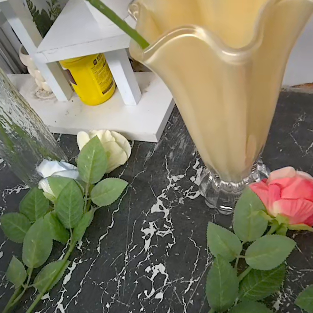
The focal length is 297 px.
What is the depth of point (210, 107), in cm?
24.3
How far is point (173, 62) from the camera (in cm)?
21.1
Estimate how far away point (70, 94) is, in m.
0.598
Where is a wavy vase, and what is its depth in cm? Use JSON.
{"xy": [225, 80], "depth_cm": 20.9}
